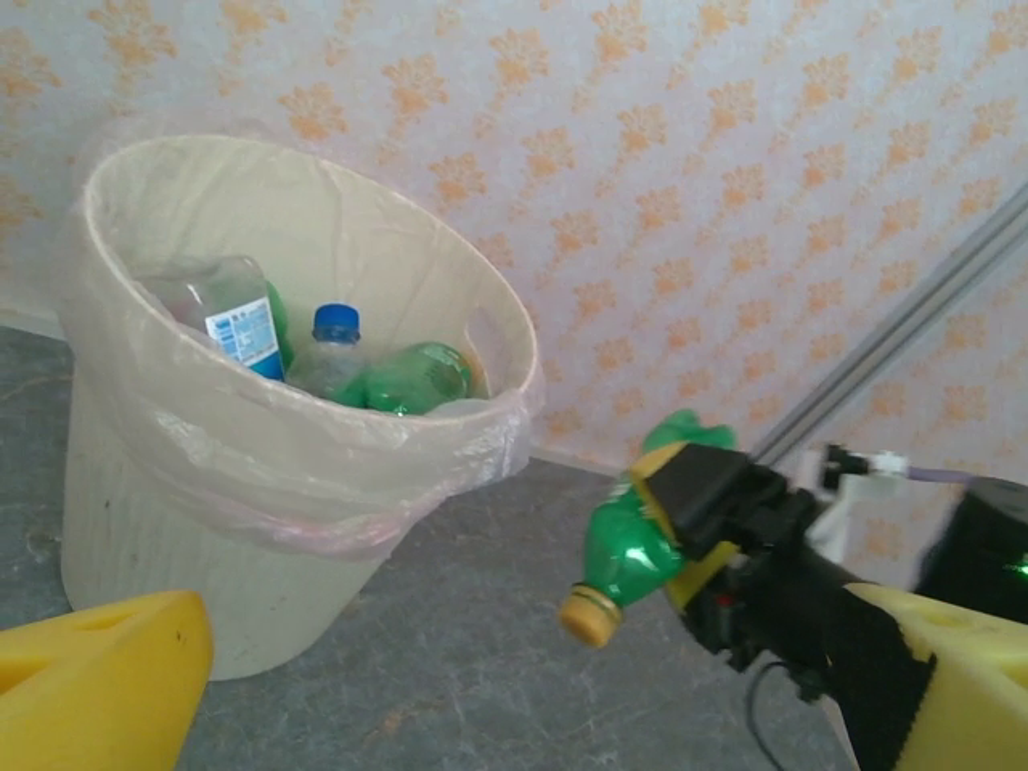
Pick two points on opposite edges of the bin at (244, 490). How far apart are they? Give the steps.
Actual size ~ 36.2 cm
Edges: (294, 150), (305, 648)
Apparent size = sqrt((305 - 294)**2 + (648 - 150)**2) = 498 px
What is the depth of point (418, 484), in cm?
30.4
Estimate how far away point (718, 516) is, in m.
0.317
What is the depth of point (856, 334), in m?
0.868
